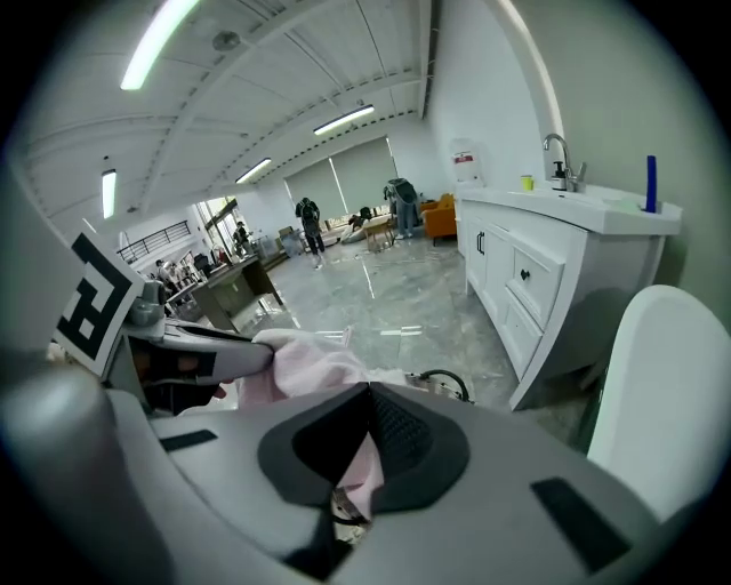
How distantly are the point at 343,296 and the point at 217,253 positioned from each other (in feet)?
17.986

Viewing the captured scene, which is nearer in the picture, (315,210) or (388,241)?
(388,241)

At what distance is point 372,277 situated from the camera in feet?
7.111

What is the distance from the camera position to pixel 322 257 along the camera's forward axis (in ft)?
13.040

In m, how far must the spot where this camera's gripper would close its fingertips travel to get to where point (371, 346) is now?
1.103

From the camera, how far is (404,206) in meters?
2.914

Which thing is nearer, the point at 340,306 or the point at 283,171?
the point at 340,306

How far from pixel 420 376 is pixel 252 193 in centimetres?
655.7

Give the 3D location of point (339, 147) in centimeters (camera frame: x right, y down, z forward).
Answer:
(-82.5, -410.3, 378.2)

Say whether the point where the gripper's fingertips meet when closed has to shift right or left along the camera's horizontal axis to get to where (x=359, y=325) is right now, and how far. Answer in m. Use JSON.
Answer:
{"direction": "left", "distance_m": 0.084}

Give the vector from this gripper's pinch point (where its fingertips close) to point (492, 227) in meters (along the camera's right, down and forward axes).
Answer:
(0.551, -0.368, 0.535)

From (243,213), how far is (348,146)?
3.958m

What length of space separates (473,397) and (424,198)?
189.46 inches

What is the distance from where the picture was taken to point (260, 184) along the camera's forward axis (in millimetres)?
4269

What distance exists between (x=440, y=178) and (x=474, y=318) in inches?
168.00

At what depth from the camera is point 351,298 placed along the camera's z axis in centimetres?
185.0

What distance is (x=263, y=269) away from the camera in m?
2.035

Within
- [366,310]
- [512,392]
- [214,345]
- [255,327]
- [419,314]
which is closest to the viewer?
[214,345]

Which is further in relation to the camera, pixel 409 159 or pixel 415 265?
pixel 409 159

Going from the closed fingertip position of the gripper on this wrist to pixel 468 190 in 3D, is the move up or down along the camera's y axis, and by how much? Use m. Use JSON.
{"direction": "up", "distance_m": 0.642}

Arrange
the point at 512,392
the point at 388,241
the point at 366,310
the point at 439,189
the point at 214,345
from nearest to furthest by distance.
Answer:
the point at 214,345, the point at 512,392, the point at 366,310, the point at 388,241, the point at 439,189

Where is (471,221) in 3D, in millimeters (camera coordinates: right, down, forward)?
(613, -473, 912)

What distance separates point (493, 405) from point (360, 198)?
536.3cm

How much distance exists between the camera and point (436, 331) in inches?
43.60

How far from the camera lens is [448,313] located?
1220 mm

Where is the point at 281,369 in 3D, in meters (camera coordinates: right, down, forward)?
(-0.079, 0.063, 0.137)

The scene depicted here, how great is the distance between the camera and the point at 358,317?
4.977 ft
